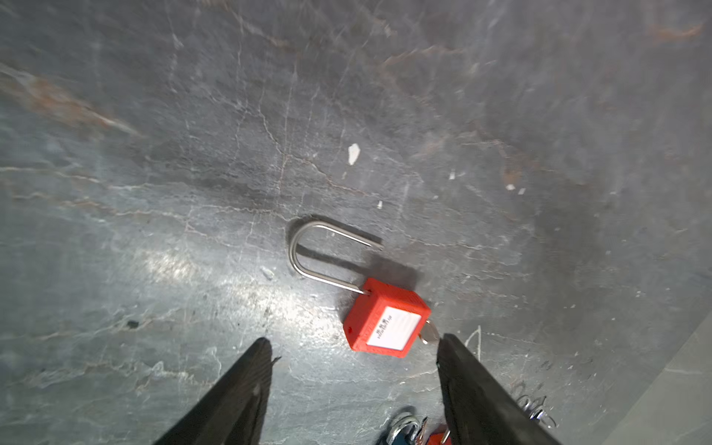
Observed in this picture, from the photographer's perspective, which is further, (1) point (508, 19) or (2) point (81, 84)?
(1) point (508, 19)

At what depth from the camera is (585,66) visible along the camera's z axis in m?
0.177

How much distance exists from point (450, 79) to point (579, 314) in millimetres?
338

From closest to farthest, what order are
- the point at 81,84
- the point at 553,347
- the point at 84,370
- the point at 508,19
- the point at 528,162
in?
the point at 81,84 < the point at 84,370 < the point at 508,19 < the point at 528,162 < the point at 553,347

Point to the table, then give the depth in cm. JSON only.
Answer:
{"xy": [154, 192], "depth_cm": 10.7}

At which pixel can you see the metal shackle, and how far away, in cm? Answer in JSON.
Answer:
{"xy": [293, 250], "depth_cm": 13.9}

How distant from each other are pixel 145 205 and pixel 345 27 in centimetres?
11.5

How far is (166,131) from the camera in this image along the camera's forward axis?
102 mm

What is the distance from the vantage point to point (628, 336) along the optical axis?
16.14 inches

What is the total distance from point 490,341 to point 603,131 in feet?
0.666

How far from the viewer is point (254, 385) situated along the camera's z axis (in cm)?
8.0

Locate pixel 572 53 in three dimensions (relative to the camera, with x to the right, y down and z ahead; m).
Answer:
(0.146, -0.099, 0.168)

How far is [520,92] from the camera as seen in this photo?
16.3 centimetres

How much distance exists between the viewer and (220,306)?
134 mm

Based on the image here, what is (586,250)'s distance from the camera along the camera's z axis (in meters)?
0.264

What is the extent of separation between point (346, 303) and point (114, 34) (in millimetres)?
161

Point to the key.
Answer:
[428,331]

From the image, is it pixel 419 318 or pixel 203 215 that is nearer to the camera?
pixel 203 215

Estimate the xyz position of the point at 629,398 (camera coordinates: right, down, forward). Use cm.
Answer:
(61.5, 39.6, 56.1)

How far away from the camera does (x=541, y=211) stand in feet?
0.699

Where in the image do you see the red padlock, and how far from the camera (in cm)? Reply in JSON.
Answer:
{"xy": [379, 318], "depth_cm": 15.3}
